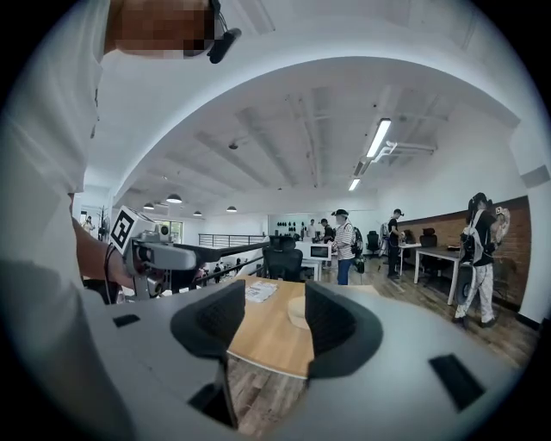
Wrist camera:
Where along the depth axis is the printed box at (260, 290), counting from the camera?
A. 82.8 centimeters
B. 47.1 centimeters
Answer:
A
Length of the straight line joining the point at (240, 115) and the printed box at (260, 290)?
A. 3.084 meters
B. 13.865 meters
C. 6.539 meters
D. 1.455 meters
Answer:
A
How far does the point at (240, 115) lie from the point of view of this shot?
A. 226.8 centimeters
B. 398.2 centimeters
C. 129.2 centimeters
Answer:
A
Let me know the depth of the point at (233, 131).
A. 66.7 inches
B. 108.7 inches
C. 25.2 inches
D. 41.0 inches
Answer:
B
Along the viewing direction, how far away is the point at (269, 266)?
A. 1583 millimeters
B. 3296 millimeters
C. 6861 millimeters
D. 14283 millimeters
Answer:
A
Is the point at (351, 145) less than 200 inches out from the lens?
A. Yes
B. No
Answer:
A
